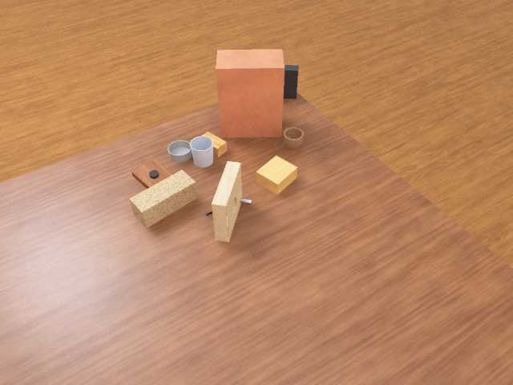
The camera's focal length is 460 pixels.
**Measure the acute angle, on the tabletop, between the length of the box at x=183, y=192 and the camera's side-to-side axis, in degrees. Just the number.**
41

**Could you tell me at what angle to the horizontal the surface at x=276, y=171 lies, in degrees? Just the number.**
0

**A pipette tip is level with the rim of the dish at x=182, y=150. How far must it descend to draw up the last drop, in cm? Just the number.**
1.9

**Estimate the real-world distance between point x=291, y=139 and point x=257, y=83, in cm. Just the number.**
14.7

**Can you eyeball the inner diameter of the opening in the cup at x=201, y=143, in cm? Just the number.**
4.7

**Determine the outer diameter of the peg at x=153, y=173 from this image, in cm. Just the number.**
2.0

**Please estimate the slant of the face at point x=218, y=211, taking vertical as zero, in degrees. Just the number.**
0

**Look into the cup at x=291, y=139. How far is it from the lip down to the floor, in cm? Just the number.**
3.3

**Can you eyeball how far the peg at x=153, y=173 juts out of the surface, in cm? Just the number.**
0.7

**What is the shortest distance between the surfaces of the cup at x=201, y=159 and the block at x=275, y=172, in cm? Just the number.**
11.3

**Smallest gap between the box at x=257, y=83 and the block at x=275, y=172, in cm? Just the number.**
9.9

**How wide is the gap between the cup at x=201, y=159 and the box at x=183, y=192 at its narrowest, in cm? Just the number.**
6.0

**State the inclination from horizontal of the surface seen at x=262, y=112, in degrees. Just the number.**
90

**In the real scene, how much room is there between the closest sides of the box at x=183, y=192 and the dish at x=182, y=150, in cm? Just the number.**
7.4

